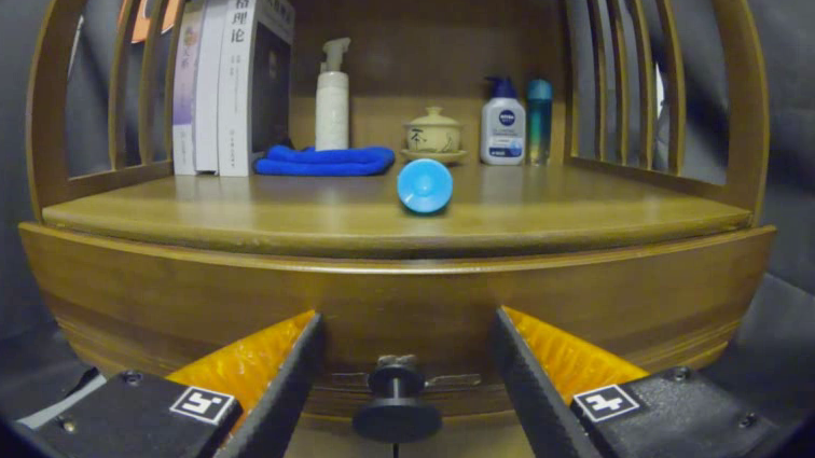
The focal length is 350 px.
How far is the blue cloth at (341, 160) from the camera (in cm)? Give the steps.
True span ≈ 14.6 cm
Opposite edges: (259, 160), (392, 161)
Apparent span = √((392 - 259)² + (161 - 160)²) = 133 px
Distance from the camera = focal length · true span / apparent span = 350 · 14.6 / 133 = 38.4 cm
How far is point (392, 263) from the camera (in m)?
0.15
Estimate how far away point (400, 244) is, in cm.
15.4
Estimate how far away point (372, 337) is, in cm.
14.0
